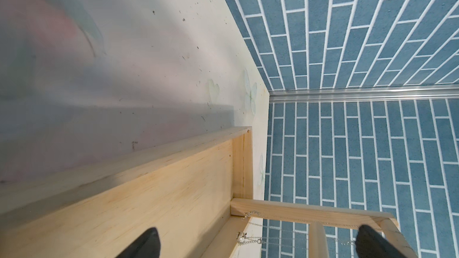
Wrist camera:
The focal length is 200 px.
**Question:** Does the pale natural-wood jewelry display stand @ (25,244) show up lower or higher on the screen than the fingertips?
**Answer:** lower

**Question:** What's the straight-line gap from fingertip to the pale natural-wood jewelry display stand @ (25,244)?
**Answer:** roughly 10.5 cm

